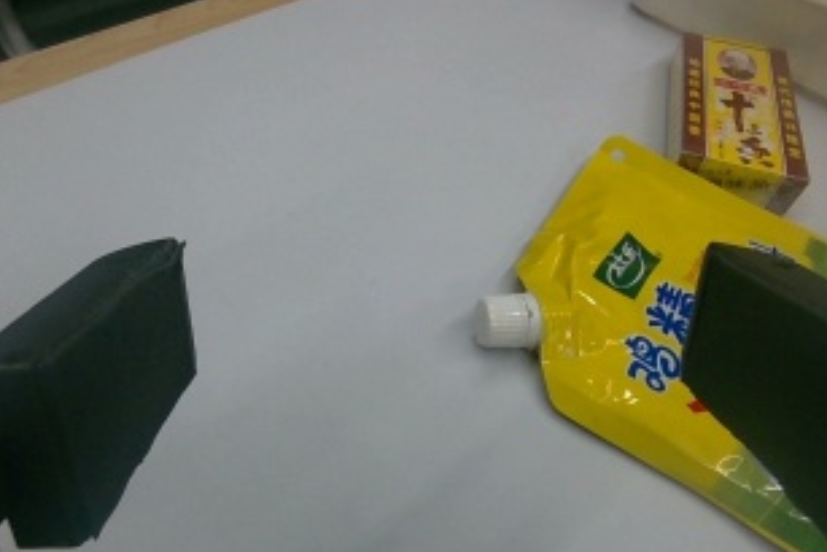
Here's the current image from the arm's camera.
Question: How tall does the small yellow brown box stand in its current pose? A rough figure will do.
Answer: The small yellow brown box rises 25 mm from the tabletop.

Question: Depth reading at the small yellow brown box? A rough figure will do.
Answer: The distance between the lens and the small yellow brown box is 294 mm.

